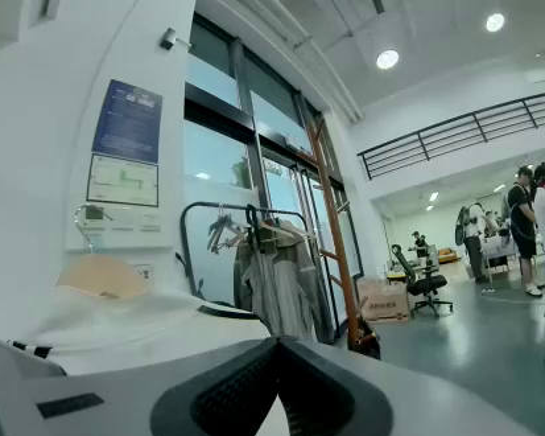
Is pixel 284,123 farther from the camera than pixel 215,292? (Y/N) Y
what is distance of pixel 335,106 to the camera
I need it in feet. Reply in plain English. Looks like 14.8 feet.
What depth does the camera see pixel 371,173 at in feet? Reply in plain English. Pixel 371,173 sits about 15.7 feet away.
